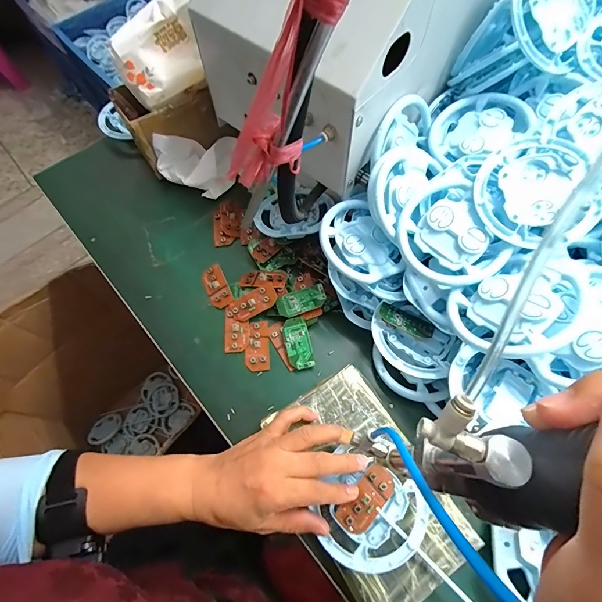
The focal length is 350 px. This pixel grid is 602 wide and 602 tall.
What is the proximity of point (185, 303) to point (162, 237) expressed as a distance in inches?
4.46

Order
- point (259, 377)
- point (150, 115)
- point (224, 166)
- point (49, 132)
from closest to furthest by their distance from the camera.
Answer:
point (259, 377) < point (150, 115) < point (224, 166) < point (49, 132)

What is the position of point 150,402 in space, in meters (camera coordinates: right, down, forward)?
(-0.464, 0.314, 1.079)

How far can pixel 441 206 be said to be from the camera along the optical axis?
34.0 cm

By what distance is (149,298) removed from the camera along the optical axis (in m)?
0.45

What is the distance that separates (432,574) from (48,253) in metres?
1.60

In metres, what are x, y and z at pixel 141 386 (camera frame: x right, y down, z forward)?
(-0.511, 0.275, 1.123)

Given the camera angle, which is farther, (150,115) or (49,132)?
(49,132)

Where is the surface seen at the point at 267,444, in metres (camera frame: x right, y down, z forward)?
(-0.031, 0.132, 0.323)

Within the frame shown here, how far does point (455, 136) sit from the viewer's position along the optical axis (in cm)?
39.2

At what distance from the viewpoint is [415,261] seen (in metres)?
0.35

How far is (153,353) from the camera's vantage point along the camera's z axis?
1.09 m

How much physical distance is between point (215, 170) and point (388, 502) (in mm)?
470

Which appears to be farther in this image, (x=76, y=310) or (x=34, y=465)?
(x=76, y=310)

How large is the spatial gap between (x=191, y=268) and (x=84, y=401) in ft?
2.52

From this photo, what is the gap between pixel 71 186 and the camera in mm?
529

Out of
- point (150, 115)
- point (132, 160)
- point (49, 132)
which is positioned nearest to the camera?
point (150, 115)

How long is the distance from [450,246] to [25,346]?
0.83 metres

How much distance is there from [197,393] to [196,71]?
1.275 ft

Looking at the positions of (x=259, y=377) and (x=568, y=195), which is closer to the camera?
(x=568, y=195)

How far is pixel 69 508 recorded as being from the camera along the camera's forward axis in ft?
0.93

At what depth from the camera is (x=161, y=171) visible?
0.51m

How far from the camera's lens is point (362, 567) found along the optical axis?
29.7cm
